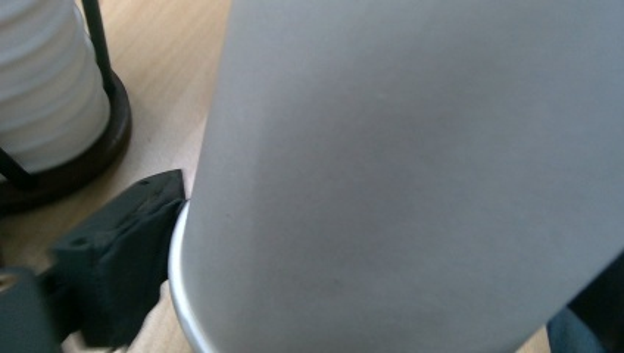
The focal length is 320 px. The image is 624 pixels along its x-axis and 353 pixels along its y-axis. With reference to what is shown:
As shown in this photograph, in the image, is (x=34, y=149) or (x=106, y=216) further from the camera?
(x=34, y=149)

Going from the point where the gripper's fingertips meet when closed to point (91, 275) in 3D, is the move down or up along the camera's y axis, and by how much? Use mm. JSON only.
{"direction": "down", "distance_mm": 17}

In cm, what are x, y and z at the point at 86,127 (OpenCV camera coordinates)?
(-10.5, -2.3, 14.8)

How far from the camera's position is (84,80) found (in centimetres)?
13.8

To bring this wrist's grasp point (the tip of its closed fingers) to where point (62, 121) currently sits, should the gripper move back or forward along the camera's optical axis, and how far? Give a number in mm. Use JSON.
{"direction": "forward", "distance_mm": 22}

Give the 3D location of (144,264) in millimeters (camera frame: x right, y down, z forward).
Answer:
(-38, 20, 72)

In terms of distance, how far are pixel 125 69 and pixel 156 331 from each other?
15.9 cm

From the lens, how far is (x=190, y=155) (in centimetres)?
18.3

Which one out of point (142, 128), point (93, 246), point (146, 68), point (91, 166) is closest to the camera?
point (93, 246)

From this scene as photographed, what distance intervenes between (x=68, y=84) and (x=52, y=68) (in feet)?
0.036

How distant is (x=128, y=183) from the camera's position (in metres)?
0.165

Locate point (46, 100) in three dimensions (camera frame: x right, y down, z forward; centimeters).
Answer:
(-10.3, -2.9, 12.2)

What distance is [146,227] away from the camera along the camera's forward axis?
71 mm

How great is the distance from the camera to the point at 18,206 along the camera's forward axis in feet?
0.450

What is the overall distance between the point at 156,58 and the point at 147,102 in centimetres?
4.0

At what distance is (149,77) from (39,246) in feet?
0.381

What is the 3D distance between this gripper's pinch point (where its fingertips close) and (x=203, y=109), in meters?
0.129

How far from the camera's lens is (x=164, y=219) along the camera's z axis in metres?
0.077

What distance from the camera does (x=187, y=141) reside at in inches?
7.38

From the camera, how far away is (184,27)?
0.782 feet

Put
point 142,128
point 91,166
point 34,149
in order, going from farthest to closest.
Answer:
point 142,128 → point 91,166 → point 34,149

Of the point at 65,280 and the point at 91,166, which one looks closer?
the point at 65,280

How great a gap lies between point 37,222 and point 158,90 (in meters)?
0.099

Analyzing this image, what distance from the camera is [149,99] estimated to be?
0.641 feet

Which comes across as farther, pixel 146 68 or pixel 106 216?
pixel 146 68

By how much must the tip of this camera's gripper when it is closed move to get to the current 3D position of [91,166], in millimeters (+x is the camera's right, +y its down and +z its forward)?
(-116, -7, 41)

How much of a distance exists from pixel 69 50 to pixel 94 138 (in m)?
0.046
